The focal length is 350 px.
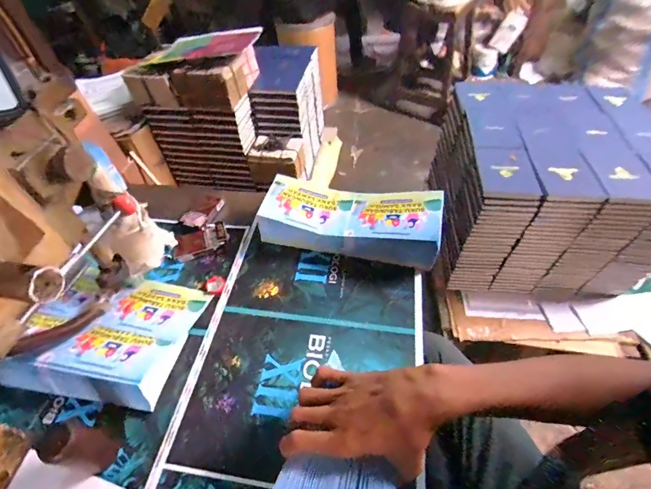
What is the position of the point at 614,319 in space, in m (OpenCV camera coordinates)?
(1.036, 0.267, 1.247)

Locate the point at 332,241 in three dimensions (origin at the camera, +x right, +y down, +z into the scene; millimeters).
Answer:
(12, -5, 597)

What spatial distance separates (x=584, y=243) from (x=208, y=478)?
1.19 metres

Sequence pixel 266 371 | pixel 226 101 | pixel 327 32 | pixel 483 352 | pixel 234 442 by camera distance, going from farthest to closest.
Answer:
pixel 327 32, pixel 226 101, pixel 483 352, pixel 266 371, pixel 234 442

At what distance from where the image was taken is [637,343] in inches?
45.56

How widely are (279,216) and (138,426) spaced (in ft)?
1.18

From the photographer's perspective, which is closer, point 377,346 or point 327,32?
point 377,346

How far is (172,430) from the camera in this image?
1.481ft

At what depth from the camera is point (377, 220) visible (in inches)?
22.94

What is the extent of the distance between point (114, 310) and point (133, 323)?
0.05m

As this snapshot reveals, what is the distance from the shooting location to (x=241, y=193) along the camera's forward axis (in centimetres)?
167.1

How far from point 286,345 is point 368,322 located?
131mm

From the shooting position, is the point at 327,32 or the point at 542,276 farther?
the point at 327,32

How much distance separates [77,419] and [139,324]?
13.5 centimetres

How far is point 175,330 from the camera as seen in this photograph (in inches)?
20.55

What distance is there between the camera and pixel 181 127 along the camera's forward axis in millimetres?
1520

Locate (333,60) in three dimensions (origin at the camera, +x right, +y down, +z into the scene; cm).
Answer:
(5.4, -122.2, 230.7)

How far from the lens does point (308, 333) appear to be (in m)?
0.53

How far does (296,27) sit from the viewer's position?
2108mm

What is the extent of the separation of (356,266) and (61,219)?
1.376ft

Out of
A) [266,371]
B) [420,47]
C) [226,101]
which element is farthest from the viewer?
[420,47]

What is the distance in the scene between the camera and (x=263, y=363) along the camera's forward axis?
0.50 meters
